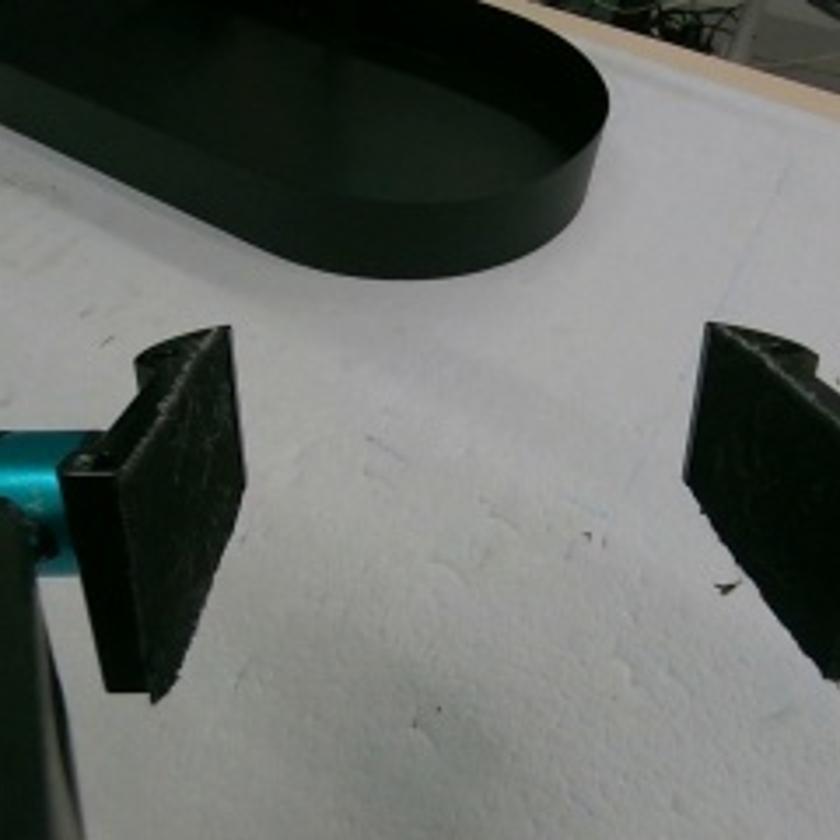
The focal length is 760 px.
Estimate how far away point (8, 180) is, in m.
0.270
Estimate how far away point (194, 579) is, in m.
0.091
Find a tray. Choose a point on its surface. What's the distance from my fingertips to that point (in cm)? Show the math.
Where the fingertips would meet: at (465, 463), depth ≈ 11.2 cm
Tray: at (372, 131), depth ≈ 30.5 cm
Forward = object depth - fingertip depth = 30.5 - 11.2 = 19.3 cm
Right of the fingertips ≈ -2.2 cm
Down from the fingertips ≈ -12.2 cm
Total distance = √(forward² + right² + down²) = √(19.3² + (-2.2)² + (-12.2)²) = 22.9 cm
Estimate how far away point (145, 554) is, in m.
0.078
